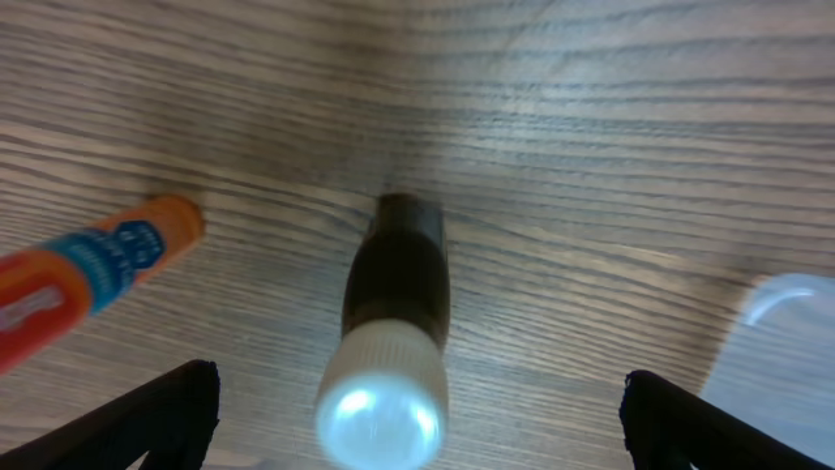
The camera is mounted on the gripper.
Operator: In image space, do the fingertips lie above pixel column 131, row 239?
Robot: No.
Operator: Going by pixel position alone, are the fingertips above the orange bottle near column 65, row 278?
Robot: No.
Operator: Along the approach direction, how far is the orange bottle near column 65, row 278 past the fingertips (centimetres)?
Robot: Close to 3.4 cm.
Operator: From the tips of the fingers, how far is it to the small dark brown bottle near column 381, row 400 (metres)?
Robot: That's about 0.012 m.
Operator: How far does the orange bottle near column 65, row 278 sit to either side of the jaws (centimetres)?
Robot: Roughly 10.3 cm left.
